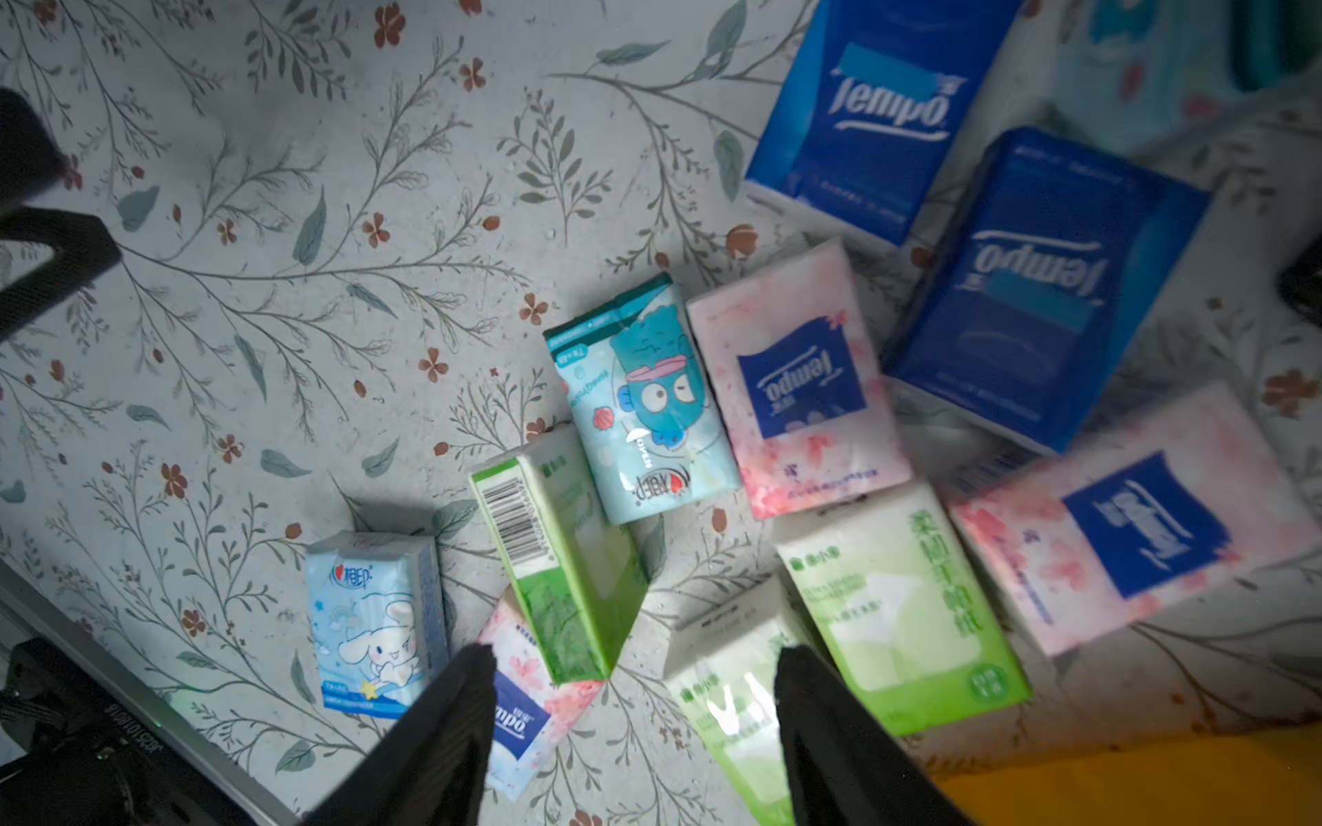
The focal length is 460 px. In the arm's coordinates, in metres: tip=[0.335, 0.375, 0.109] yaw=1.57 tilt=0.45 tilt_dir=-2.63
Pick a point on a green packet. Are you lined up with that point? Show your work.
Green packet: pixel (730, 685)
Spot straight below the gripper: (700, 514)
Offset right in the picture ≈ 0.015 m
Offset up in the picture ≈ -0.050 m
Picture right, in the arm's axes = (cos(yaw), sin(yaw)) = (cos(1.57), sin(1.57)) = (0.001, 1.000)
Picture up, in the arm's axes = (-sin(yaw), cos(yaw)) = (-1.000, 0.001)
Move = offset right × picture right + offset up × picture up = 0.015 × (0.001, 1.000) + (-0.050) × (-1.000, 0.001) = (0.050, 0.015) m
Goal = tip + move = (0.335, 0.375) + (0.050, 0.015) = (0.385, 0.390) m
Length of the move = √(0.050² + 0.015²) = 0.052 m
Lined up (within 0.02 m)? 0.052 ≥ 0.02, so no
